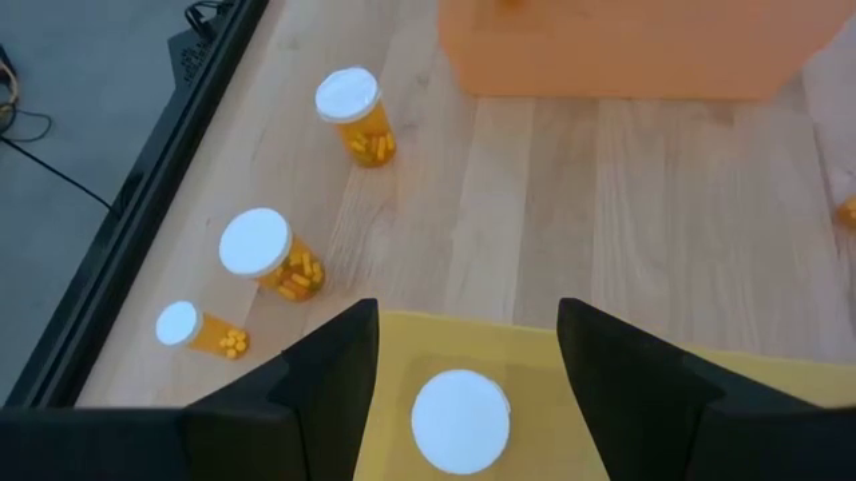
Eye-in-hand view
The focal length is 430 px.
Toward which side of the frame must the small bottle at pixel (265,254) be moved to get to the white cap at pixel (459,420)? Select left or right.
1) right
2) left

1)

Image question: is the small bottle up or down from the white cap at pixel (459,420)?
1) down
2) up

2)

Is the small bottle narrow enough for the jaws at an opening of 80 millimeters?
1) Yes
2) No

1)

